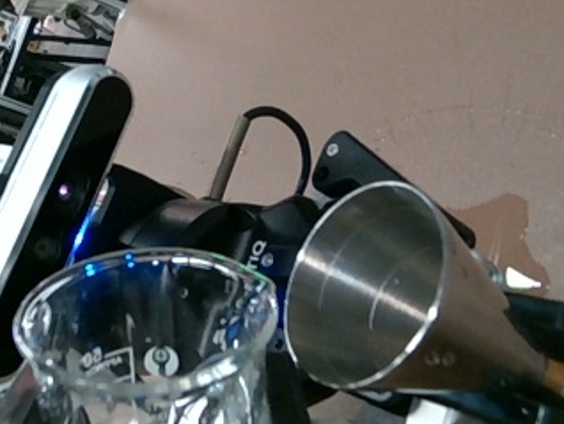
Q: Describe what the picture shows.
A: A clear glass beaker and a tilted metal cup are seen up close in front of black robotic equipment, with a brownish surface behind them.
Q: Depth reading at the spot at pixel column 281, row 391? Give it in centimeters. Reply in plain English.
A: 14.3 cm or so.
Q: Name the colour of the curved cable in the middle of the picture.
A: Black
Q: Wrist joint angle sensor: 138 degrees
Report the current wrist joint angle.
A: The wrist joint angle is 138 degrees.
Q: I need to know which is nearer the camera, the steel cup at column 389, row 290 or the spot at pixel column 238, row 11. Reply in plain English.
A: The steel cup at column 389, row 290 is the nearer one.
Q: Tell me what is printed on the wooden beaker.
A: The beaker is glass, not wooden; it has white markings.
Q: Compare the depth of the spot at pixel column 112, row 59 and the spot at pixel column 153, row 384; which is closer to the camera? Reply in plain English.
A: Pretty sure it's the spot at pixel column 153, row 384.
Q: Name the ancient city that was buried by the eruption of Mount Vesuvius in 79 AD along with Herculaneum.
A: The city was Pompeii.
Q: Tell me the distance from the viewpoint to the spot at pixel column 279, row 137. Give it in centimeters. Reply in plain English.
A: Maybe 64.4 cm.
